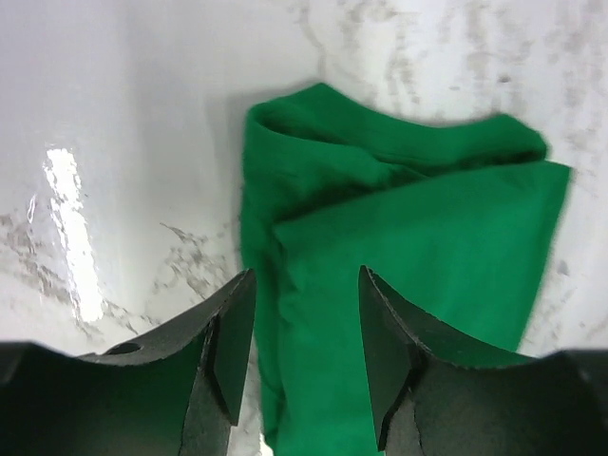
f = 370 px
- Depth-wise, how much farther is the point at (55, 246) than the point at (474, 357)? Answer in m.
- 0.096m, approximately.
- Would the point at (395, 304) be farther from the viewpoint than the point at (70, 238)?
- no
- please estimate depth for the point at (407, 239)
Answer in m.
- The camera is 0.185m from the point at (407, 239).
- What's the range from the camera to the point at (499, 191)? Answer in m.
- 0.202m from the camera.
